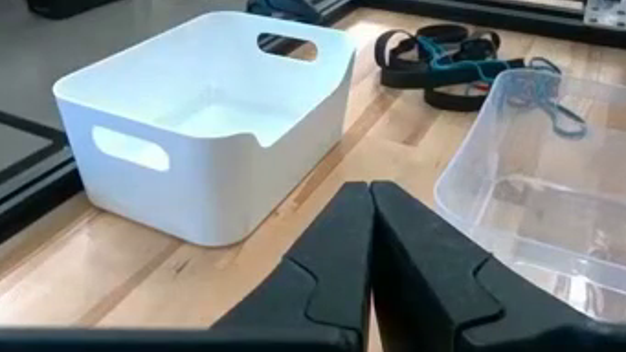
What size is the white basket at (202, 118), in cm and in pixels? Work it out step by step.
Real span ≈ 20.0 cm
Edges: (84, 188), (350, 70)
Span in the image = √((350 − 84)² + (188 − 70)²) = 291 px
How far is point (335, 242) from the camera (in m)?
0.078
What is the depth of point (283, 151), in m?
0.376
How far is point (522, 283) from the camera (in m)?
0.067
